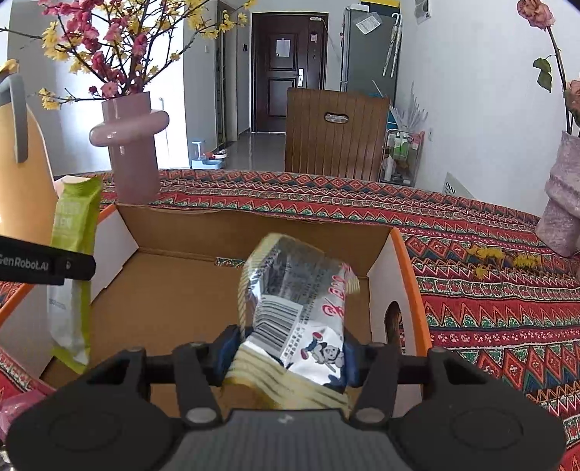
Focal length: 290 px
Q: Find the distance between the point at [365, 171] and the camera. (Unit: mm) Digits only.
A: 1070
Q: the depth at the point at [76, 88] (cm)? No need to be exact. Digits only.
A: 227
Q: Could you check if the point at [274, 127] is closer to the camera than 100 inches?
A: no
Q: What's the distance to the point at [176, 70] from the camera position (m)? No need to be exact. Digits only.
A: 2.23
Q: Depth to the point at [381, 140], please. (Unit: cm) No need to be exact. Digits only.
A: 101
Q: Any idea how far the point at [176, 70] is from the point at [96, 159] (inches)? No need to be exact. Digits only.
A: 58
